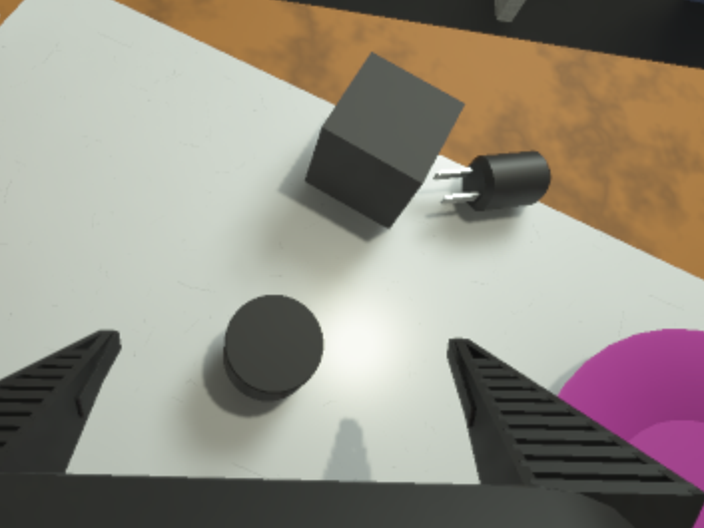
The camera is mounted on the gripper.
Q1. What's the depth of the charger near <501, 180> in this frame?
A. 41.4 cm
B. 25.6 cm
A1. B

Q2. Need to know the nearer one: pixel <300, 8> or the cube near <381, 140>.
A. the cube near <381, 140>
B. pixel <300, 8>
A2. A

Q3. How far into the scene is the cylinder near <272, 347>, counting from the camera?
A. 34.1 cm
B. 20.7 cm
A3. B

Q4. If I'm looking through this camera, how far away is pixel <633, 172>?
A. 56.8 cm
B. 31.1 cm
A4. B

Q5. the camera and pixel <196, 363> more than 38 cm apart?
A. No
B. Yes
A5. A

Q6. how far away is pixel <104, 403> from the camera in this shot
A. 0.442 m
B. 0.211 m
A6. B

